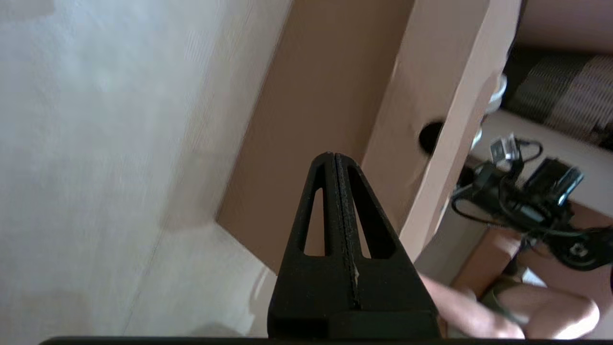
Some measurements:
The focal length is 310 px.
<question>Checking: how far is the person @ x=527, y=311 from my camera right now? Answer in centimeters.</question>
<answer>The estimated depth of the person @ x=527, y=311 from the camera is 115.3 cm.</answer>
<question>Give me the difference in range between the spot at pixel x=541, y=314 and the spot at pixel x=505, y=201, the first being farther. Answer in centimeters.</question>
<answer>The difference in camera distance, the spot at pixel x=541, y=314 minus the spot at pixel x=505, y=201, is 62.3 cm.</answer>
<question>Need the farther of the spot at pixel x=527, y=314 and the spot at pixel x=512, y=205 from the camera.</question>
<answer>In terms of distance to the camera, between the spot at pixel x=527, y=314 and the spot at pixel x=512, y=205 the larger belongs to the spot at pixel x=527, y=314.</answer>
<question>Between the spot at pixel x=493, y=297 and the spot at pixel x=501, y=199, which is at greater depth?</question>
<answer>Between the spot at pixel x=501, y=199 and the spot at pixel x=493, y=297, the one that lies farther from the camera is the spot at pixel x=493, y=297.</answer>
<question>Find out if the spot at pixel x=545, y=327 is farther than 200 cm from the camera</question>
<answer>No.</answer>
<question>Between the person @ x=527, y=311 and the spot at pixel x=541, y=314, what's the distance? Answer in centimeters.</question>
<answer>The distance of the person @ x=527, y=311 from the spot at pixel x=541, y=314 is about 4.3 cm.</answer>
